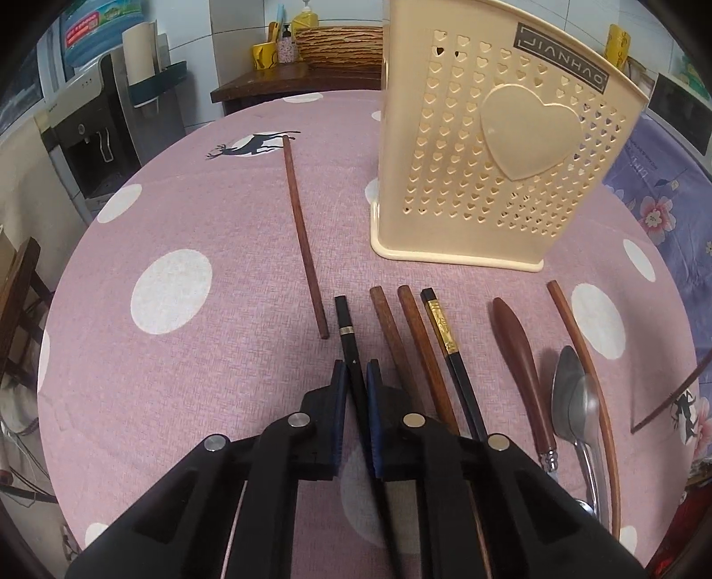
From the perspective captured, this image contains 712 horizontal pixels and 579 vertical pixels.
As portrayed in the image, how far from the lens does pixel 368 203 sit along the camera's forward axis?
20.1 centimetres

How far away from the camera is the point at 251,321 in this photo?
0.469 ft

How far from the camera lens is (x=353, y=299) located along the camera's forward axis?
15.3 cm

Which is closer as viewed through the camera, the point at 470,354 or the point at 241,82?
the point at 470,354

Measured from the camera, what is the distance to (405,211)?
14.2 cm

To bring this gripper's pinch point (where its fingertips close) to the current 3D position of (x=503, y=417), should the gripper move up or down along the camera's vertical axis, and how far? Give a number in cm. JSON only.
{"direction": "down", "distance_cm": 2.6}

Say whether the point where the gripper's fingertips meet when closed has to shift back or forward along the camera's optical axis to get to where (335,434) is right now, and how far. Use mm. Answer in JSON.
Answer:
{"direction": "back", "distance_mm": 54}

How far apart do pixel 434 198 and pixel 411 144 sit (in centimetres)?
3.6

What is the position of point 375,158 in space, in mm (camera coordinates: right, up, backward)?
(18, 138, -243)

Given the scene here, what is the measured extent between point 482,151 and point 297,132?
0.25m

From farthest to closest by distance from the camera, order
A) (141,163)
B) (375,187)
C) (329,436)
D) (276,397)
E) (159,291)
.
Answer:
(141,163)
(375,187)
(159,291)
(276,397)
(329,436)

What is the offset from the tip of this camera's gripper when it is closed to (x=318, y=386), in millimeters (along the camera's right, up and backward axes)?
(-18, -7, 5)

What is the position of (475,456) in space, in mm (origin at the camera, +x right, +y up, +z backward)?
(36, -48, -67)

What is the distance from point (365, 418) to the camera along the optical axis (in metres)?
0.12

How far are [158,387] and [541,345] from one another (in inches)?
8.93

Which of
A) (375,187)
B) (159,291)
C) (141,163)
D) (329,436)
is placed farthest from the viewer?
(141,163)

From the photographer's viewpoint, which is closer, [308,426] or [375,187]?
[308,426]

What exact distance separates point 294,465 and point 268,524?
2.4 centimetres

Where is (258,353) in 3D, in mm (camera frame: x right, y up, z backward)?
(-51, -28, -133)

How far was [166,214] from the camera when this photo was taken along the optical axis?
0.643 feet

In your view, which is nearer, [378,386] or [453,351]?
[378,386]

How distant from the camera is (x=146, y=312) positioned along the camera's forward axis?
14.1 centimetres

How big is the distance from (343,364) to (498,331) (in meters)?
0.09

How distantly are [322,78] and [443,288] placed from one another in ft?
2.10

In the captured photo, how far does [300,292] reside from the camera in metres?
0.15

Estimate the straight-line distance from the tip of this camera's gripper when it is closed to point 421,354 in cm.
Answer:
3.4

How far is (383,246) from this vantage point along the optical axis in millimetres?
169
